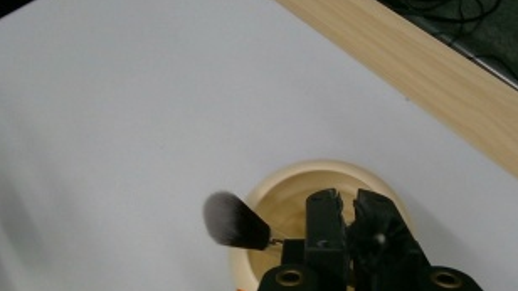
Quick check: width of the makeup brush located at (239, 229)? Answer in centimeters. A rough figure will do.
2 centimeters.
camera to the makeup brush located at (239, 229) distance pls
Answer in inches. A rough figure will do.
7 inches.
